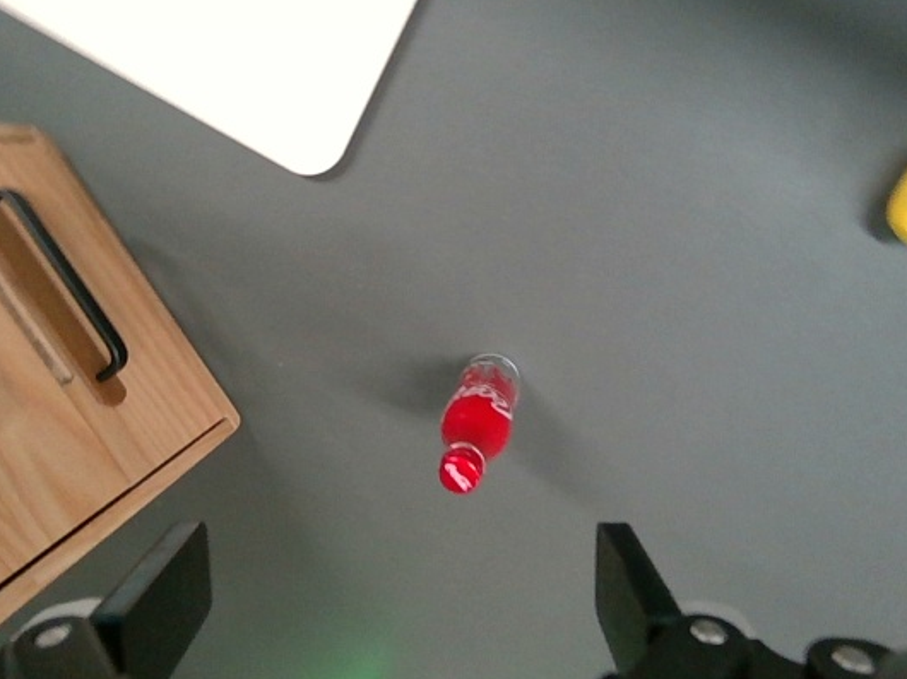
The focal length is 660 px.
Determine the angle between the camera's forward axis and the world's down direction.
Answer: 18°
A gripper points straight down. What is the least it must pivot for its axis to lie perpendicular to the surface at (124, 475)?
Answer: 87°
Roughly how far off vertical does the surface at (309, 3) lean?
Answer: 89°
